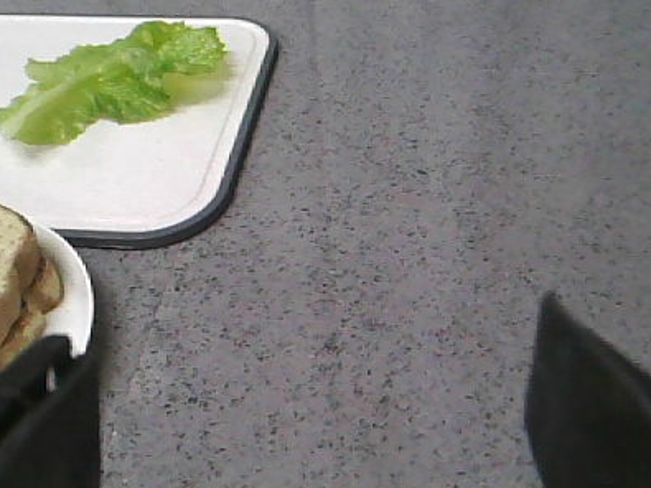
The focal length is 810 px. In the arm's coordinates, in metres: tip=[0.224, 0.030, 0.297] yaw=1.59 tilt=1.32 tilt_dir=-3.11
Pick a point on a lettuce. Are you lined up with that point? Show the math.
Lettuce: at (116, 79)
Spot straight below the gripper: below the picture
Offset right in the picture ≈ -0.129 m
Offset up in the picture ≈ 0.376 m
Picture right, in the arm's axes = (cos(yaw), sin(yaw)) = (cos(1.59), sin(1.59)) = (-0.019, 1.000)
Picture up, in the arm's axes = (-sin(yaw), cos(yaw)) = (-1.000, -0.019)
Move = offset right * picture right + offset up * picture up = -0.129 * (-0.019, 1.000) + 0.376 * (-1.000, -0.019) = (-0.374, -0.136) m
Target = tip + move = (0.224, 0.030) + (-0.374, -0.136) = (-0.150, -0.106) m
Distance to move = sqrt((-0.374)^2 + (-0.136)^2) = 0.398 m
Lined up (within 0.02 m)? 0.398 >= 0.02, so no
